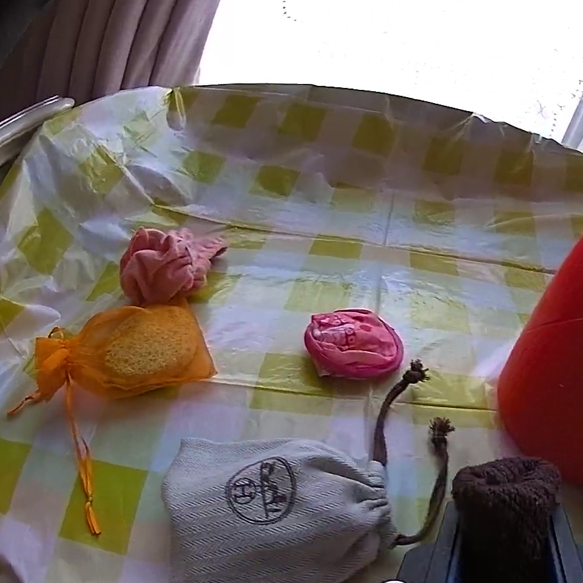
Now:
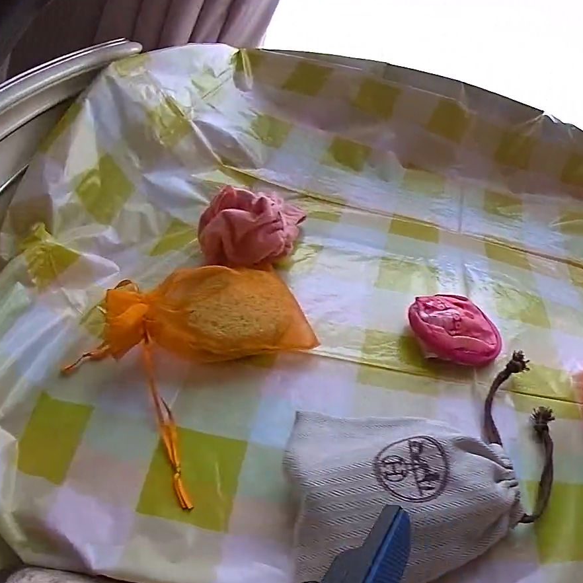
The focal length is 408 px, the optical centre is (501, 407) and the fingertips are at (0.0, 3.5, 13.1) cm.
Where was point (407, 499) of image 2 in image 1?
[253, 522]
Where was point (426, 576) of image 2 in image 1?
out of view
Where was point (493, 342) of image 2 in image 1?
[392, 354]
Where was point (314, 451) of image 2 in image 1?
[185, 477]
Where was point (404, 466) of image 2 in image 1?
[254, 489]
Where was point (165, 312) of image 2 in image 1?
[84, 355]
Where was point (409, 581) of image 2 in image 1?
out of view
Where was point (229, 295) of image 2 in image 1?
[140, 333]
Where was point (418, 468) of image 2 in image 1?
[267, 490]
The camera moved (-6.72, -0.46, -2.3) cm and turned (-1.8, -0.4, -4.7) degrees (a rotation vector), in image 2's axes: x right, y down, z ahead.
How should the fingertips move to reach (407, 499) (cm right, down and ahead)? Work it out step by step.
Match in image 1: (253, 522)
Lens distortion: too large to triangulate
Depth by eye: about 17.1 cm
Right of the camera: about -4.1 cm
Down from the camera: about 4.0 cm
Offset = (right, down, depth) - fingertips = (-4.1, 4.0, 17.1) - (0.0, 3.5, 13.1) = (-4.1, 0.5, 4.0) cm
Between the fingers? no
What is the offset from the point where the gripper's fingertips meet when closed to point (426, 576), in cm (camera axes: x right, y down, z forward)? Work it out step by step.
Match in image 1: out of view, so can't triangulate
Depth by eye: about 17.4 cm
Right of the camera: about -3.4 cm
Down from the camera: about 7.7 cm
Offset = (right, down, depth) - fingertips = (-3.4, 7.7, 17.4) - (0.0, 3.5, 13.1) = (-3.4, 4.2, 4.3) cm
Between the fingers? no
